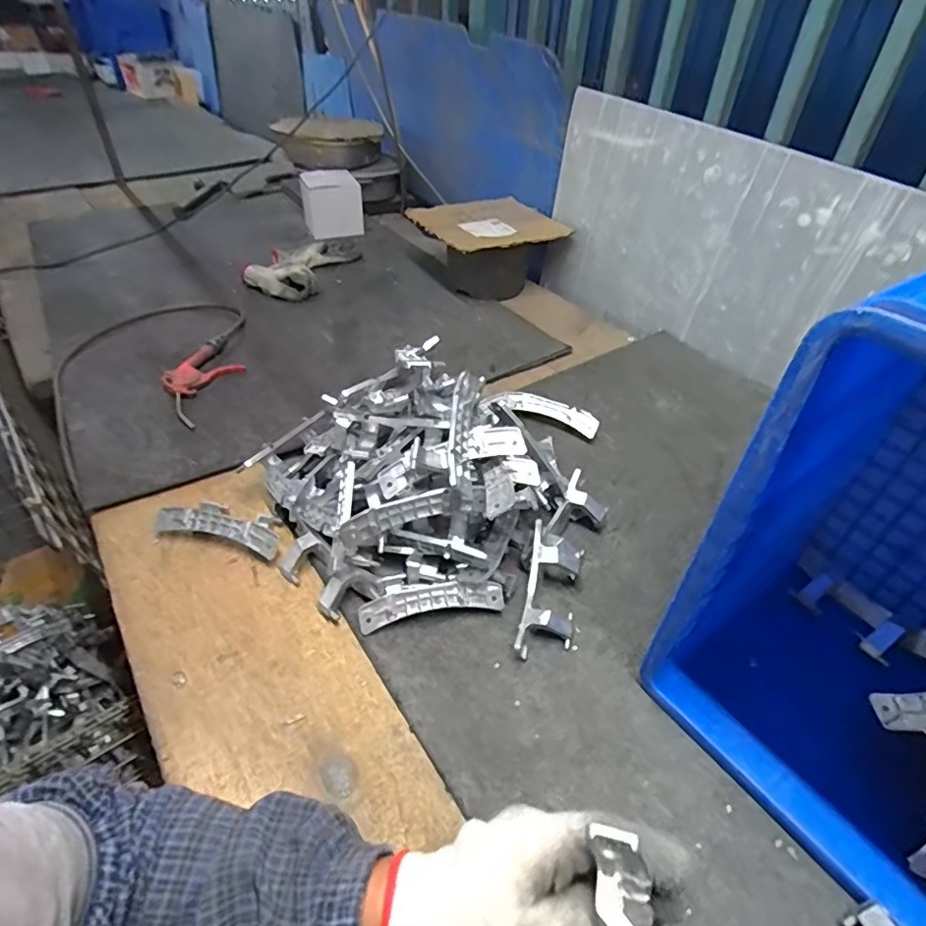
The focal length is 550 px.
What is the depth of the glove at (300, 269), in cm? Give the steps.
Endpoints: (243, 282), (361, 256)
Real size ≈ 27.2 cm
Size in the image = sqrt((361 - 243)^2 + (282 - 256)^2) = 121 px
Distance from the camera = focal length * real size / size in the image = 550 * 27.2 / 121 = 123.6 cm
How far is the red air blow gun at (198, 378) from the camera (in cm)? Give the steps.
Endpoints: (176, 414), (243, 365)
Real size ≈ 13.7 cm
Size in the image = sqrt((243 - 176)^2 + (414 - 365)^2) = 83 px
Distance from the camera = focal length * real size / size in the image = 550 * 13.7 / 83 = 90.8 cm
